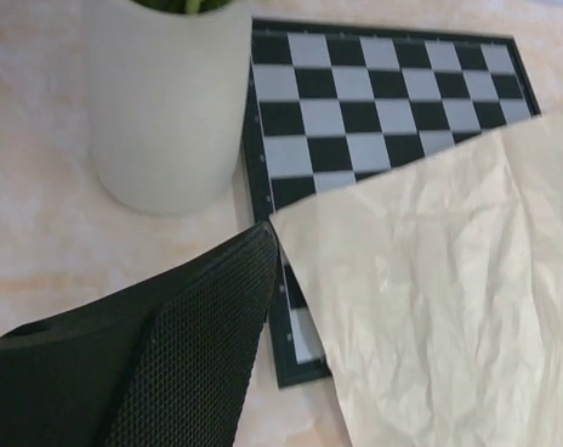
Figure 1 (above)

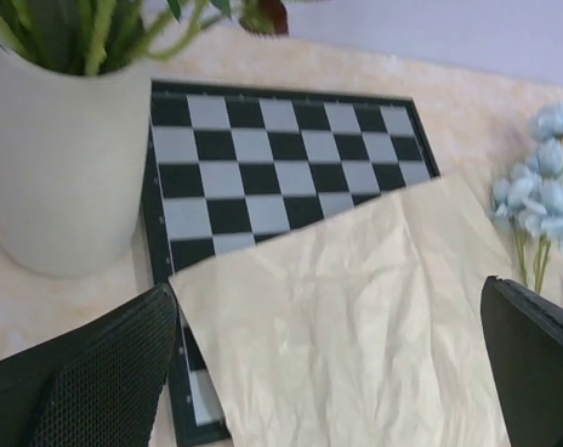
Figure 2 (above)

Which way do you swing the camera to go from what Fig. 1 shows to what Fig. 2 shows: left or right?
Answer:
right
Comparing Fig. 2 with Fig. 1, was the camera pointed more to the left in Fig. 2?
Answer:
no
